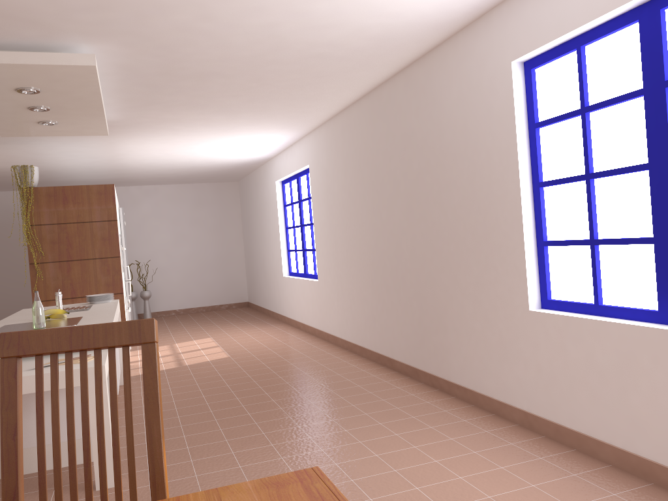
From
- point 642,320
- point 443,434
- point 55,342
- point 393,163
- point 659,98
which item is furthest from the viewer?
point 393,163

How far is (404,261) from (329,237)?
189 centimetres

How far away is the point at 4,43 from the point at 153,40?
843mm

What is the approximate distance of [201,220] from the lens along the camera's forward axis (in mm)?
11263

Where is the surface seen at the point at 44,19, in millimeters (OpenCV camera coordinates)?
(-1541, -1232, 3081)

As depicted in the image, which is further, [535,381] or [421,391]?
[421,391]

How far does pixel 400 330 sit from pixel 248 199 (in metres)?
6.29

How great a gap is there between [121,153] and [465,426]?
5.63 metres

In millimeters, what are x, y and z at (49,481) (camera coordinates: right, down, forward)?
(-1568, 1274, 3186)

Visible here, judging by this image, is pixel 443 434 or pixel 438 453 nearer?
pixel 438 453

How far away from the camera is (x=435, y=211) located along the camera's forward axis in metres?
4.27

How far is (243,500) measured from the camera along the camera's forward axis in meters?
1.08

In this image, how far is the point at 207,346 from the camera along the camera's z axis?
724cm

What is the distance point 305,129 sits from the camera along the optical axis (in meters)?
6.68

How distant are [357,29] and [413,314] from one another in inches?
89.6

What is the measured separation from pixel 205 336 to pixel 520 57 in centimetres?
603

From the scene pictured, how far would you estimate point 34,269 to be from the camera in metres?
6.06

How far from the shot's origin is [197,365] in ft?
19.9

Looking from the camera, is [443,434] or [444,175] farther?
[444,175]

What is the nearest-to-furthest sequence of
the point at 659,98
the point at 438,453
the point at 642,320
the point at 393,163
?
the point at 659,98 → the point at 642,320 → the point at 438,453 → the point at 393,163

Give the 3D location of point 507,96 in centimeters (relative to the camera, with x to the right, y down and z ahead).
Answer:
(101, -90, 337)

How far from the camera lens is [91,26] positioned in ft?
10.6

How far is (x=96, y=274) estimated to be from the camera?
6.26 m
